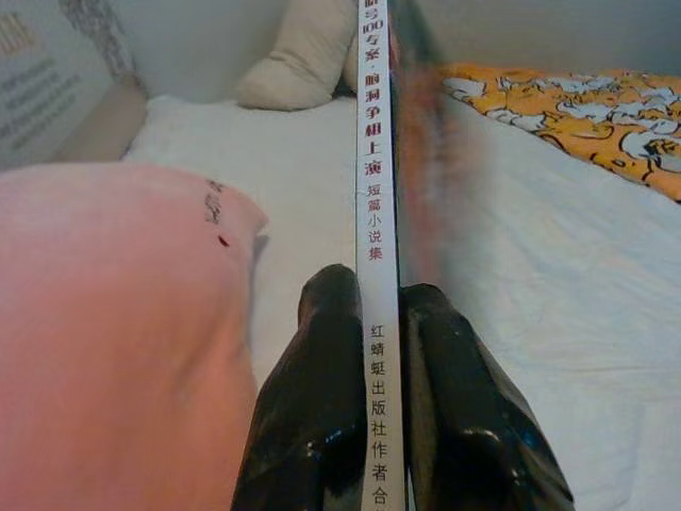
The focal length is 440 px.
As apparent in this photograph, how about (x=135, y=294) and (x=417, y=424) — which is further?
(x=135, y=294)

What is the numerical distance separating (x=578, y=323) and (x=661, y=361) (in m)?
0.065

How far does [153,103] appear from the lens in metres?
1.029

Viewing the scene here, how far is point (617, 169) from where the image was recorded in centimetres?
67.0

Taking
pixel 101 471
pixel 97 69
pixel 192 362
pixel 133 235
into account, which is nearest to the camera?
pixel 101 471

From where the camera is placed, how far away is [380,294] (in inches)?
3.45

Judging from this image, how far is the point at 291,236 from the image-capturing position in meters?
0.505

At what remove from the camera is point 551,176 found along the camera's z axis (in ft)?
2.188

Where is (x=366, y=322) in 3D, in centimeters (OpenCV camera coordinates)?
(0.4, 1.3, 8.7)

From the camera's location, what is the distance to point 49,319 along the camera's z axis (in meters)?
0.197

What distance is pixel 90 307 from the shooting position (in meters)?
0.209

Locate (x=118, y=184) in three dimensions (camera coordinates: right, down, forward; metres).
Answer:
(-0.169, -0.054, 0.322)

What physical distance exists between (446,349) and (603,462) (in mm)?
280

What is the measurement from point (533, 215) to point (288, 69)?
0.673m

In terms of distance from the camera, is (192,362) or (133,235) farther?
(133,235)

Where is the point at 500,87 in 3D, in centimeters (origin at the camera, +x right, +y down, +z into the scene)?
(39.7, -43.4, 110.2)

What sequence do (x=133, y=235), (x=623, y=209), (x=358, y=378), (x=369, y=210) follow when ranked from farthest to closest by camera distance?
1. (x=623, y=209)
2. (x=133, y=235)
3. (x=369, y=210)
4. (x=358, y=378)

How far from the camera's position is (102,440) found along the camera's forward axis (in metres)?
0.168

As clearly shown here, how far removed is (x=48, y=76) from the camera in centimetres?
59.9

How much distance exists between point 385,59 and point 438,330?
0.226 feet

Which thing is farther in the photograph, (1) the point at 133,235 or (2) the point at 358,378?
(1) the point at 133,235

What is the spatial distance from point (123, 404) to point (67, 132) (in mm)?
584

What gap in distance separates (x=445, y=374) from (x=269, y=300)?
34.5cm
